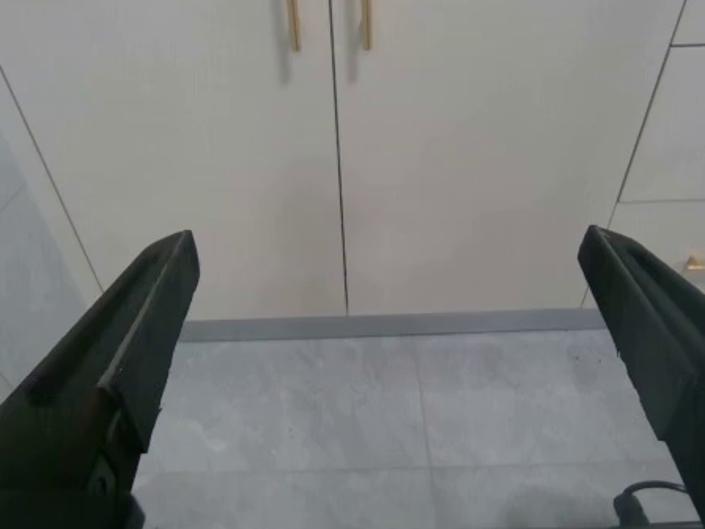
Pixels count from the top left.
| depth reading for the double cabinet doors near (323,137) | 70 cm |
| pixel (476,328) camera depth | 104 cm |
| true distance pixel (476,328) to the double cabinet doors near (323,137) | 54 cm |
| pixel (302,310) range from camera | 92 cm |
